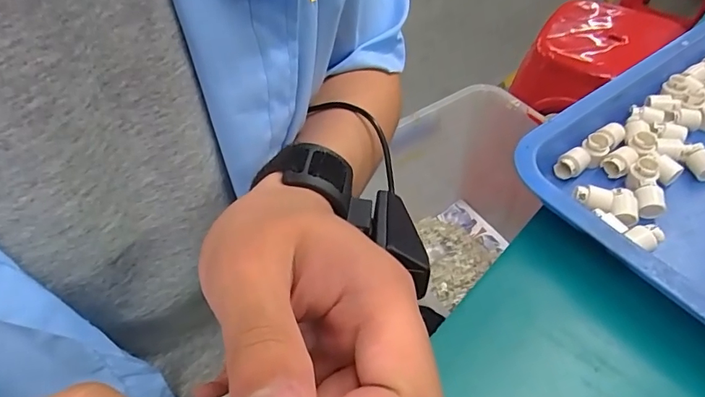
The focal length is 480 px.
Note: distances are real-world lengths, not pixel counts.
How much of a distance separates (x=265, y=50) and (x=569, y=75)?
3.453ft

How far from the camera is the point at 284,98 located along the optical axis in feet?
0.851

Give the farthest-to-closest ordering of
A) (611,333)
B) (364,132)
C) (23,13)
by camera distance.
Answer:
(611,333)
(364,132)
(23,13)

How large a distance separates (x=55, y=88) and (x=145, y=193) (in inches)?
2.66

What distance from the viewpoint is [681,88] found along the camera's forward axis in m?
0.462

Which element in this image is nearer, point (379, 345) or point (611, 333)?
point (379, 345)

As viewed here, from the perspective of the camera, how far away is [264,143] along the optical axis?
0.255m

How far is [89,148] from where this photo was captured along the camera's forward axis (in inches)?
7.96

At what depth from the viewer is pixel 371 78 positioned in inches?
14.04

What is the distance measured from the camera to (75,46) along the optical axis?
0.588 feet

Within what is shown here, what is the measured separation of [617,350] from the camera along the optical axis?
32.8 cm

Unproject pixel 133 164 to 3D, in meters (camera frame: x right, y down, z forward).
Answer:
(-0.101, -0.016, 0.224)

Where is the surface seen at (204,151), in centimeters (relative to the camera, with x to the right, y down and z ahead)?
(-7.2, -2.3, 23.4)

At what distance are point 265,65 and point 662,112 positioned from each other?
1.256ft

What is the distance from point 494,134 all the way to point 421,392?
3.550 ft

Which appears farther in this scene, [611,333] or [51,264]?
[611,333]

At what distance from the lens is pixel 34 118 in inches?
7.05

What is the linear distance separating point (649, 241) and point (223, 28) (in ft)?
1.068

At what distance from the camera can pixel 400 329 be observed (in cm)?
13.3

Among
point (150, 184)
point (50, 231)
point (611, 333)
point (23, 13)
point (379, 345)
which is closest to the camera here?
point (379, 345)

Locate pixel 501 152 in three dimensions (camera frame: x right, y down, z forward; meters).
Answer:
(0.346, -0.107, 1.120)

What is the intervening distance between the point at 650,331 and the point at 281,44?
1.036 ft

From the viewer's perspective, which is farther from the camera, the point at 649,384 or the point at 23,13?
the point at 649,384
